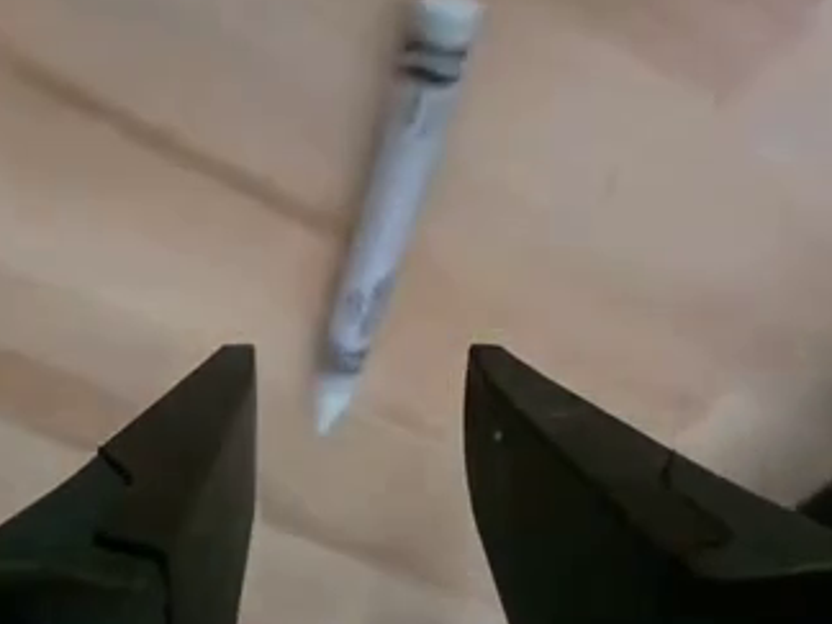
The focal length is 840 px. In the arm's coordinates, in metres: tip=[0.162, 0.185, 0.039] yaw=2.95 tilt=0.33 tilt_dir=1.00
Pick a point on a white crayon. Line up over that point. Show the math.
White crayon: pixel (448, 11)
Going straight down, the gripper lands at: (392, 206)
Gap right in the picture: about 0.006 m
Gap up in the picture: about 0.034 m
Picture right, in the arm's axes = (cos(yaw), sin(yaw)) = (cos(2.95), sin(2.95)) = (-0.982, 0.190)
Picture up, in the arm's axes = (-sin(yaw), cos(yaw)) = (-0.190, -0.982)
Move = gap right * picture right + gap up * picture up = 0.006 * (-0.982, 0.190) + 0.034 * (-0.190, -0.982) = (-0.012, -0.032) m
New position = tip + move = (0.162, 0.185) + (-0.012, -0.032) = (0.150, 0.153) m
Distance to move = sqrt((-0.012)^2 + (-0.032)^2) = 0.034 m
Lined up before moving (within 0.02 m)? 0.034 >= 0.02, so no
